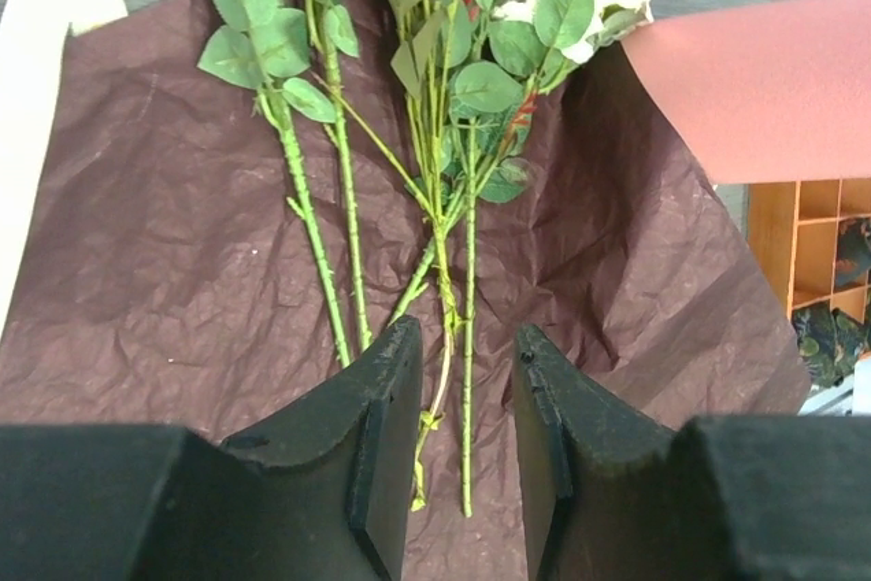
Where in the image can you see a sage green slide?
This photo doesn't show any sage green slide.

Which way must you shift to be aligned with the stems near (441, 129): left or right? Reply in plain English.
It's left for the stems near (441, 129).

